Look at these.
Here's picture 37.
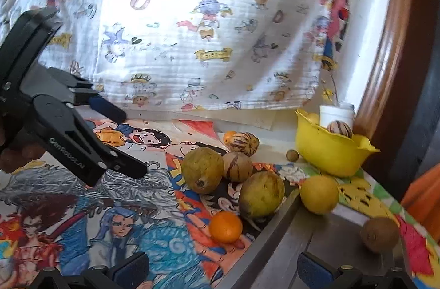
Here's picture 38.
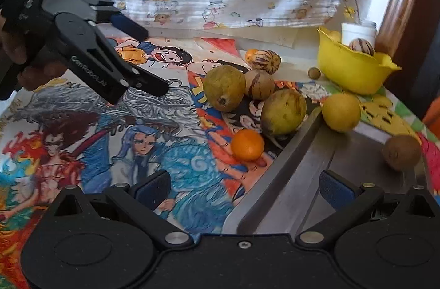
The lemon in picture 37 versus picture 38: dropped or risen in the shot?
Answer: dropped
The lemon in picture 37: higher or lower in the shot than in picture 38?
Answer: lower
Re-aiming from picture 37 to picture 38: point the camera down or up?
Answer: down
